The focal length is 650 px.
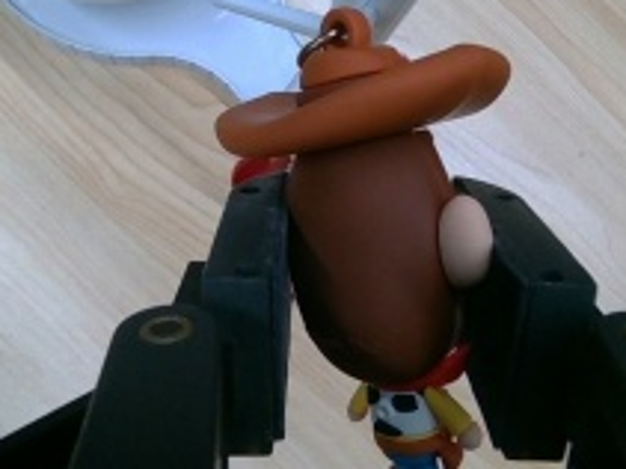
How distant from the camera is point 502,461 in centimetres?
36.2

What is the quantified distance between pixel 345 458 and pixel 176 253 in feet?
0.46

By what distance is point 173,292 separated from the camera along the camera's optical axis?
13.26 inches

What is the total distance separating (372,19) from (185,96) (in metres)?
0.20

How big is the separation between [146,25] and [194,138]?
0.06 meters

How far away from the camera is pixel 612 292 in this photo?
0.37 m

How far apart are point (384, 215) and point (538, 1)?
1.084ft

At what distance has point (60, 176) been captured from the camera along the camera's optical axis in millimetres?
329

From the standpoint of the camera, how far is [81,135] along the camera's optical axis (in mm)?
331

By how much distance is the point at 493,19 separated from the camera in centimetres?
36.4

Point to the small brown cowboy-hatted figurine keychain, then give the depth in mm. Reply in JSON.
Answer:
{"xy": [372, 221], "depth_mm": 91}

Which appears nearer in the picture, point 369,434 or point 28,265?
point 28,265

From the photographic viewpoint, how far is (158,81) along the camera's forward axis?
337 millimetres

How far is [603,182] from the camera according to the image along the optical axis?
0.37 m

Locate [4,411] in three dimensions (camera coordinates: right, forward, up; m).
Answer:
(-0.154, 0.325, -0.088)

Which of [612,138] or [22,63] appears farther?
[612,138]

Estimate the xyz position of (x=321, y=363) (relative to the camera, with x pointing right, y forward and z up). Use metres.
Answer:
(0.005, 0.348, -0.069)

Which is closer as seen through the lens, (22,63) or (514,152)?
(22,63)

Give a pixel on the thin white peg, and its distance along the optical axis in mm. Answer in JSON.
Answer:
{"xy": [262, 13], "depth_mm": 222}
